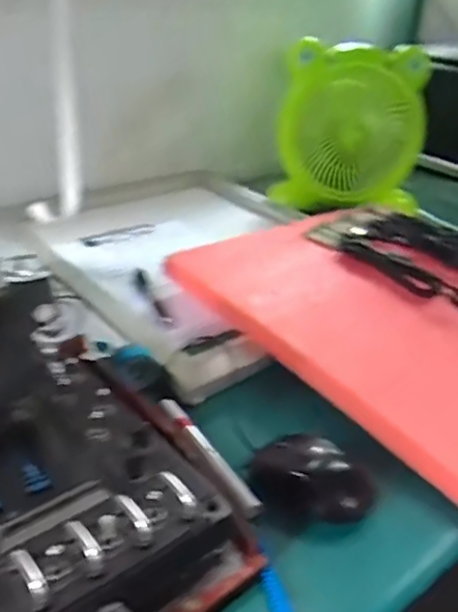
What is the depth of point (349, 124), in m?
0.92
